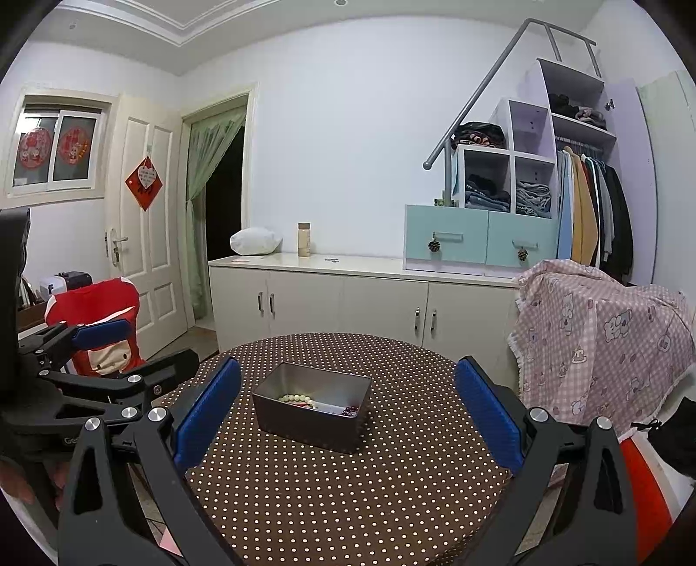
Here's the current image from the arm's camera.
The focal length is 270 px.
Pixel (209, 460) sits 0.253m from the camera.
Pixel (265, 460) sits 0.272m from the camera.
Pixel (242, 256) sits 1.557m from the camera.
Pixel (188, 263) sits 2.220m from the camera.
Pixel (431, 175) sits 1.382m from the camera.
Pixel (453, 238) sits 1.092m from the camera.
